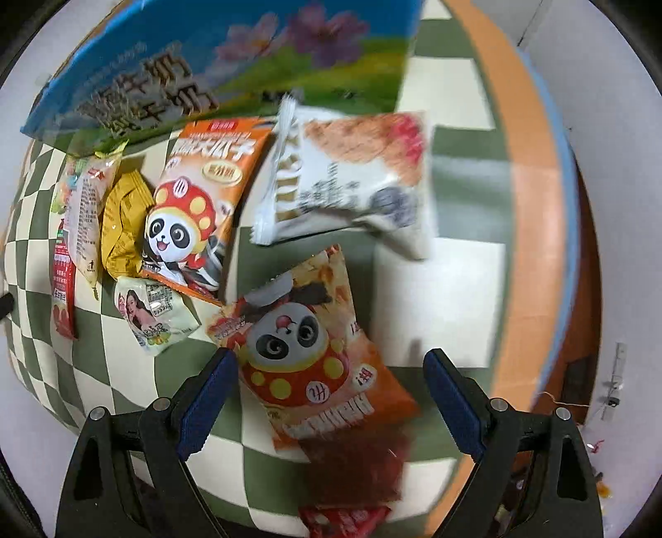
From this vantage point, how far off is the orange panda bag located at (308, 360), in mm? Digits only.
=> 124
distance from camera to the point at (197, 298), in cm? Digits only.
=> 13.8
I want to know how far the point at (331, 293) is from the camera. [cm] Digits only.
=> 12.4
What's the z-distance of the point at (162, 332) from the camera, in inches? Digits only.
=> 5.5
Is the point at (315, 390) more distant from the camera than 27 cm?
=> No
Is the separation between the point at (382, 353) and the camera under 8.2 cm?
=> No
